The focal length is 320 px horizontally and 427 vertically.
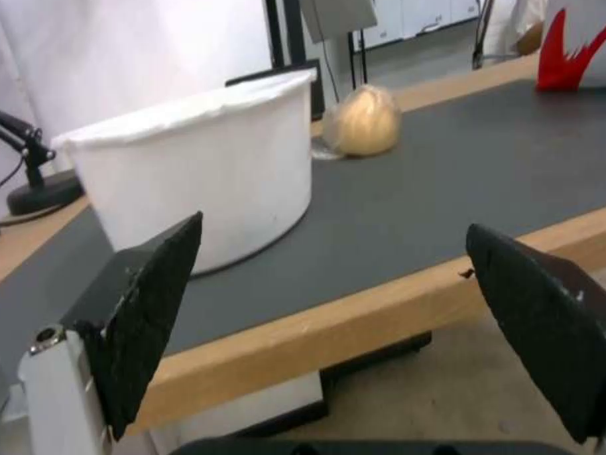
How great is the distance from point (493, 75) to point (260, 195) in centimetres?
67.1

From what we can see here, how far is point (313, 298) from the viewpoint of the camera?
0.218 meters

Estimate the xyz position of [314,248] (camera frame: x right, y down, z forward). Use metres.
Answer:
(0.010, 0.013, 0.269)

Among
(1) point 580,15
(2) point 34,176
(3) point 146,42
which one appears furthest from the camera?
(3) point 146,42

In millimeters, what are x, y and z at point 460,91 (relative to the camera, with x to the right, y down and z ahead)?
(310, -200, 626)

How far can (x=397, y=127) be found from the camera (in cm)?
41.9

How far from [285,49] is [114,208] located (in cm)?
80.3

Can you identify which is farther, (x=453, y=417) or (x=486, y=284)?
(x=453, y=417)

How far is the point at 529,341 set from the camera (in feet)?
0.287

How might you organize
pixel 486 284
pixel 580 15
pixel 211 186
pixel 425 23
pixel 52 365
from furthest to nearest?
pixel 425 23 > pixel 580 15 > pixel 211 186 > pixel 486 284 > pixel 52 365

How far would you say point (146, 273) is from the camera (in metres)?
0.092

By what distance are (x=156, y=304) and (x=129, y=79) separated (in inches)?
32.20

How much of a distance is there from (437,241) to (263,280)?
0.432ft

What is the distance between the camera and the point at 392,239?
25.4 centimetres

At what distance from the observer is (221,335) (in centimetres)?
20.9

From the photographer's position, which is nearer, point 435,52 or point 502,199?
point 502,199

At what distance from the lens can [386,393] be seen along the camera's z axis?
112.4cm

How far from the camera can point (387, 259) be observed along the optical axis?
23.3 centimetres

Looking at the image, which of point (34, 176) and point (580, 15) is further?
point (34, 176)

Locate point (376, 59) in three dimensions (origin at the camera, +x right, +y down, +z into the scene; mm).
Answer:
(688, -1168, 2972)

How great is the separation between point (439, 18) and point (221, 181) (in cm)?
320.2

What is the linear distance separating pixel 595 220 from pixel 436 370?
1.051 meters

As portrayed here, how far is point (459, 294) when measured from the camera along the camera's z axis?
0.658 feet
